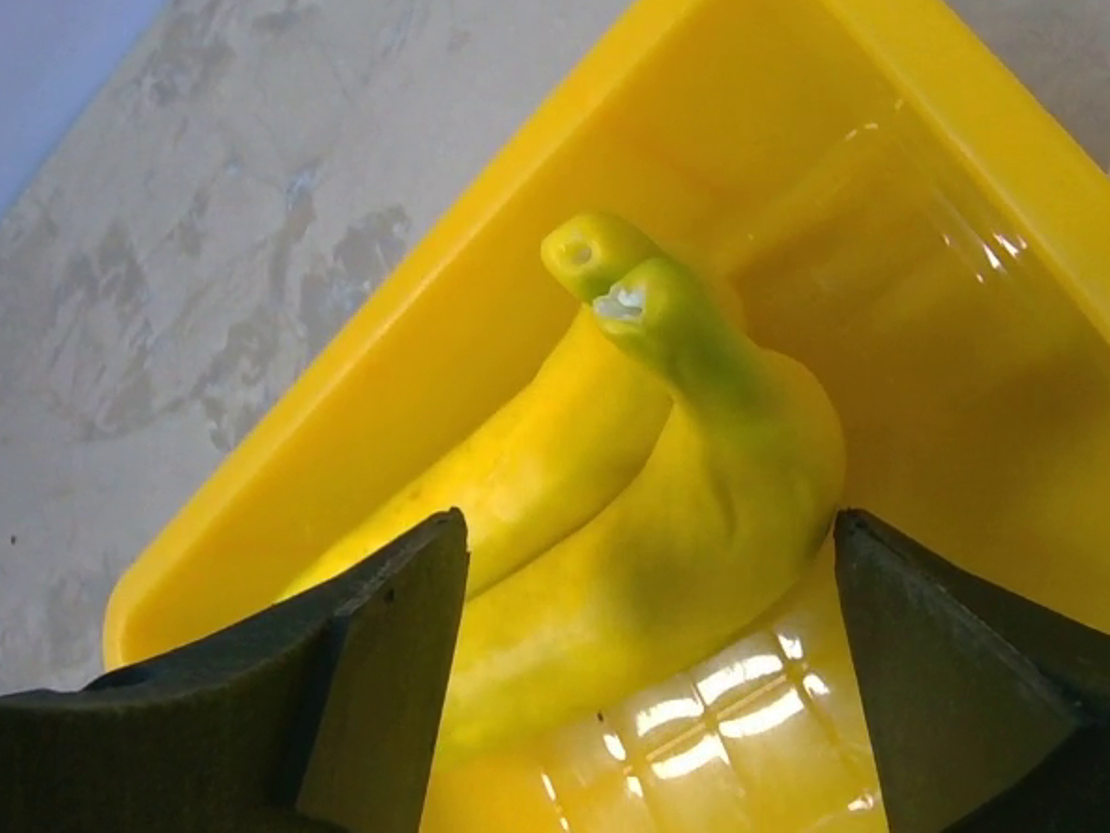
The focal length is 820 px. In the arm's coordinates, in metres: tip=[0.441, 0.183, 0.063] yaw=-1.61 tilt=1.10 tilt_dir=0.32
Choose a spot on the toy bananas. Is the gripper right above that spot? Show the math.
Toy bananas: at (678, 478)
Going straight down, the gripper lands at: (650, 538)
Error right in the image ≈ 0.011 m
Error up in the image ≈ 0.010 m
Image right, in the arm's axes = (cos(yaw), sin(yaw)) = (cos(-1.61), sin(-1.61)) = (-0.039, -0.999)
Image up, in the arm's axes = (-sin(yaw), cos(yaw)) = (0.999, -0.039)
Move = error right × image right + error up × image up = 0.011 × (-0.039, -0.999) + 0.010 × (0.999, -0.039) = (0.010, -0.011) m
New position = tip + move = (0.441, 0.183) + (0.010, -0.011) = (0.451, 0.172) m
Distance to move = √(0.010² + (-0.011)²) = 0.015 m
Lined up (within 0.02 m)? 0.015 < 0.02, so yes
